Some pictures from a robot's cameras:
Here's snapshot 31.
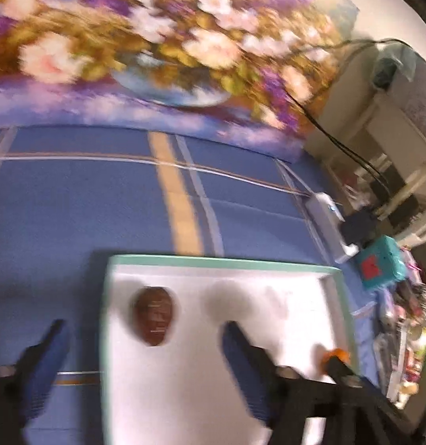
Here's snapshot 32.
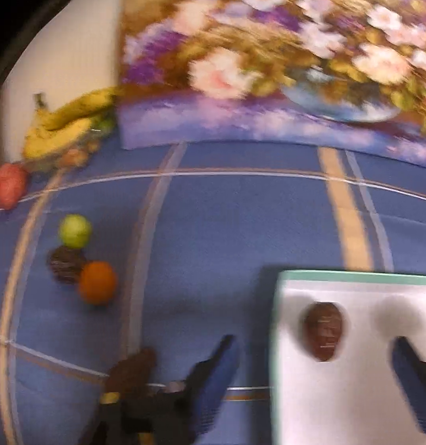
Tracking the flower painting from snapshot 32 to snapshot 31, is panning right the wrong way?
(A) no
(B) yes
(B)
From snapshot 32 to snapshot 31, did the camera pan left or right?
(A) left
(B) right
(B)
